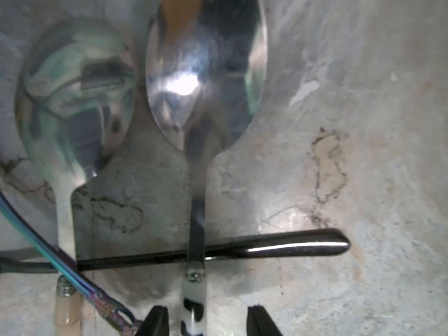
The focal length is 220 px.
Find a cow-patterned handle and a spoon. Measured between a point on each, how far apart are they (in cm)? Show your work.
Cow-patterned handle: at (193, 318), depth ≈ 8.6 cm
Spoon: at (206, 59), depth ≈ 7.4 cm
Offset in the image plane ≈ 8.9 cm
Depth offset = 8.6 - 7.4 = 1.2 cm
Straight-line distance = sqrt(offset in the image plane^2 + depth offset^2) = sqrt(8.9^2 + 1.2^2) = 9.0 cm
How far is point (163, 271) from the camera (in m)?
0.11
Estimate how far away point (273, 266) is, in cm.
10.6
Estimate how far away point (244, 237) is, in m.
0.10
